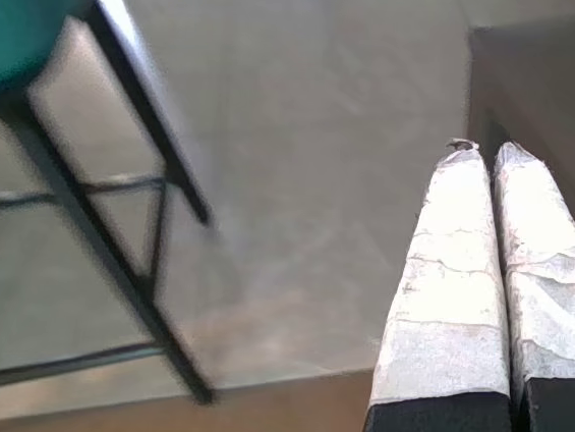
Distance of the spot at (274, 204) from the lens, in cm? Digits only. 127.3
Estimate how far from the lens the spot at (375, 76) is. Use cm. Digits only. 152.3
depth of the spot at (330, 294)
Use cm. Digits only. 110.4
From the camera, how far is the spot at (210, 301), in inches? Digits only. 44.8
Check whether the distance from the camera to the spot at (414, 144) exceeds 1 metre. yes
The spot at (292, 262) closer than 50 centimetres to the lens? no
